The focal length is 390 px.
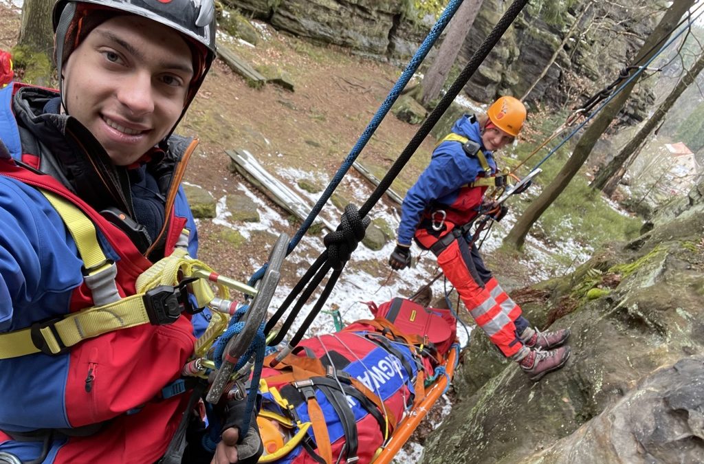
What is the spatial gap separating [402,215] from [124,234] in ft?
10.7

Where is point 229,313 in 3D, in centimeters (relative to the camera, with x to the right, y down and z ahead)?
(-45, 30, 146)

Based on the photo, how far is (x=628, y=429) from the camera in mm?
1568

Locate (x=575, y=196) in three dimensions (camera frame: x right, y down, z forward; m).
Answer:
(7.29, -1.14, 12.87)

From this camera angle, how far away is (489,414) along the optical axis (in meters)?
3.16

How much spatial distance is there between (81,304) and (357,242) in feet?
3.34

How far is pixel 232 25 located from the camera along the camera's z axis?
431 inches

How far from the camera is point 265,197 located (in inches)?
252

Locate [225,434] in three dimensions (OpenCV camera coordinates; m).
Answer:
(-0.49, 0.79, 1.54)

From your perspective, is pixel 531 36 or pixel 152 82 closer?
pixel 152 82

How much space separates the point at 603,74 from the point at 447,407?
2216 cm

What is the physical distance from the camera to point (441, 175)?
3.89 m

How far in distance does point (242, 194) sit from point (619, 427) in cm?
557

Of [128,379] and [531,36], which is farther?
[531,36]

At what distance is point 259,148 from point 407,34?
37.9ft

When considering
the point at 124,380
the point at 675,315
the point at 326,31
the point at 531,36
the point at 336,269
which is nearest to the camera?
the point at 124,380

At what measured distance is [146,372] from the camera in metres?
1.33

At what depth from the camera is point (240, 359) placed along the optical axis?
4.62 ft

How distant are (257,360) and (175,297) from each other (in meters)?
0.35

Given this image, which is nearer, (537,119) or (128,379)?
(128,379)

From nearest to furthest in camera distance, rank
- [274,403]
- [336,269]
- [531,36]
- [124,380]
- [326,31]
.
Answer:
1. [124,380]
2. [336,269]
3. [274,403]
4. [326,31]
5. [531,36]

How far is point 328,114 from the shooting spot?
35.4 feet

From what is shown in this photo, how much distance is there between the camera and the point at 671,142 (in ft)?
148
